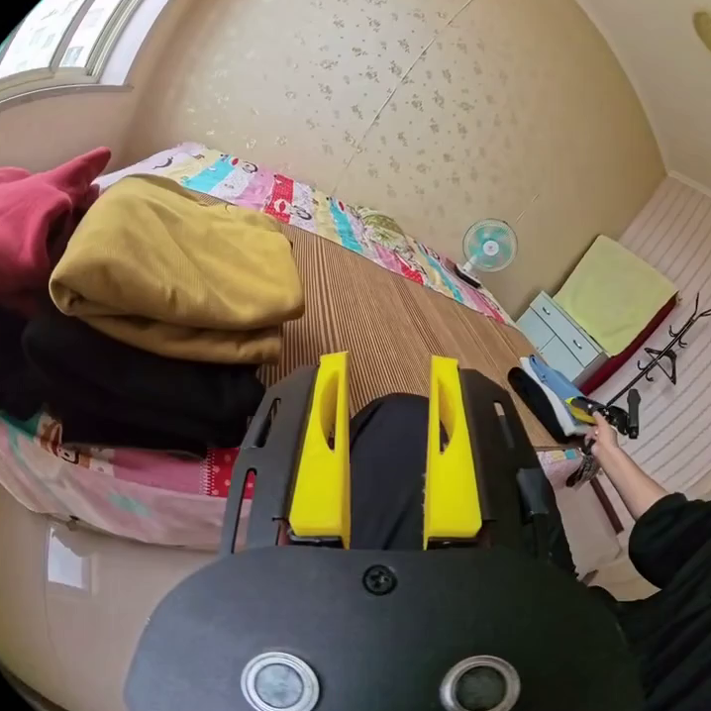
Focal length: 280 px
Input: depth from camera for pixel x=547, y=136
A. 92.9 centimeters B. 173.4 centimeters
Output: B. 173.4 centimeters
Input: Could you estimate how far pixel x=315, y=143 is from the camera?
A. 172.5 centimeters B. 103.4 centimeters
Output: A. 172.5 centimeters
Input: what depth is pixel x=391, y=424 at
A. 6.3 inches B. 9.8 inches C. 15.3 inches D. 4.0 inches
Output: C. 15.3 inches
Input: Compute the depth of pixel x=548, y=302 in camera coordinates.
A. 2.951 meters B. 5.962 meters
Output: A. 2.951 meters
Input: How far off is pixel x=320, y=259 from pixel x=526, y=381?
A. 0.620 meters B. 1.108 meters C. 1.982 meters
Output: B. 1.108 meters
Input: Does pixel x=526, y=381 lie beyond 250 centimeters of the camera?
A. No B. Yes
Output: A. No
